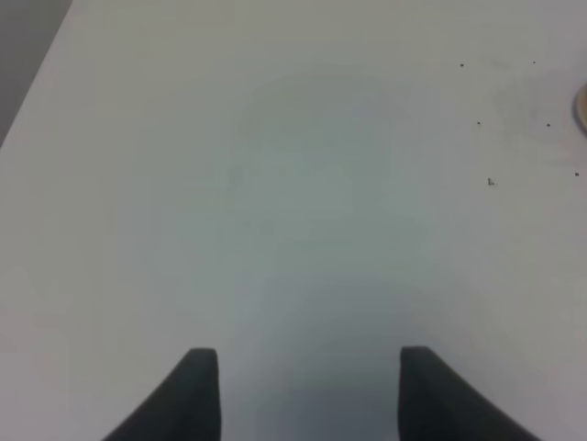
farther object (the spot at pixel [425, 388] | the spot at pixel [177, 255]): The spot at pixel [177, 255]
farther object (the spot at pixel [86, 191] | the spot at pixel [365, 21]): The spot at pixel [365, 21]
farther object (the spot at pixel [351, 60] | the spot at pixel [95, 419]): The spot at pixel [351, 60]
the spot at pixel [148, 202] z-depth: 42.8 cm
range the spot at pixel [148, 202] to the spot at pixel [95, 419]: 16.1 cm
